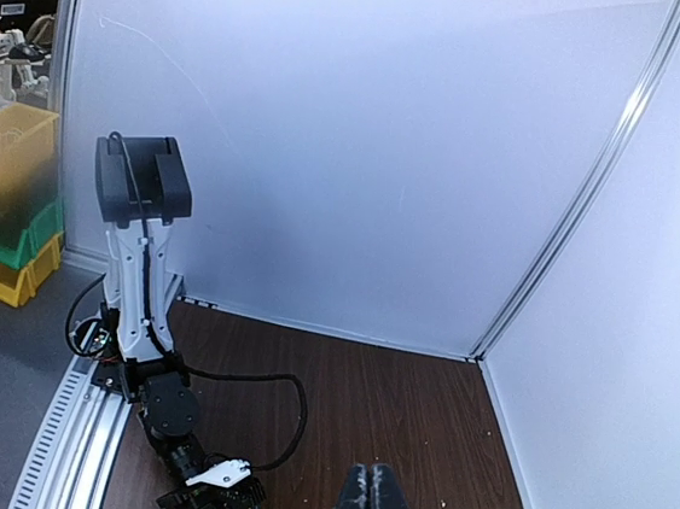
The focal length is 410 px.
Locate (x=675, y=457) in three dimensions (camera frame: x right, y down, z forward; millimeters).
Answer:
(469, 286, 388)

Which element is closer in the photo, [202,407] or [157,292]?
[157,292]

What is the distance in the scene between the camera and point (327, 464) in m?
0.60

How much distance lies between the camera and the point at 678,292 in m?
0.47

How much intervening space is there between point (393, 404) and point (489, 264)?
1.159 feet

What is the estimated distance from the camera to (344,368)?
78.4 cm

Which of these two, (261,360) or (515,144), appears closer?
(515,144)

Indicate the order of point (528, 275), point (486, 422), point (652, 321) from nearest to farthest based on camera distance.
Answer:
point (652, 321) → point (486, 422) → point (528, 275)

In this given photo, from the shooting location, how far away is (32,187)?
1.855ft

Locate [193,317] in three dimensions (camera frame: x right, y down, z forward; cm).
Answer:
(-28.5, 12.2, 75.9)

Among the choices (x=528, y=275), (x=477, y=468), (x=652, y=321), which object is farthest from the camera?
(x=528, y=275)

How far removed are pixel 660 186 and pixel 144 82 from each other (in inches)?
35.05

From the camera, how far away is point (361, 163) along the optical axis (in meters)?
0.70

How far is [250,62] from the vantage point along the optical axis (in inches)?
23.25

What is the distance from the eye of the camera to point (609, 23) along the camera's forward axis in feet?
1.75

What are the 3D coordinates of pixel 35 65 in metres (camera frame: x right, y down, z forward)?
(-0.597, -0.369, 0.589)

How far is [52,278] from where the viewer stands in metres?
0.69

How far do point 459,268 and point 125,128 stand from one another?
706 millimetres

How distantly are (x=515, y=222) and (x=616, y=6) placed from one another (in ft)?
1.56

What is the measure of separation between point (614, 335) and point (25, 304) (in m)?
1.06

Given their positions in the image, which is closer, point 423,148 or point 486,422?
point 423,148

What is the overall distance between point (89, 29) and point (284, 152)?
0.41 metres

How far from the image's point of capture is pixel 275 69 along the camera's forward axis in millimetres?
599
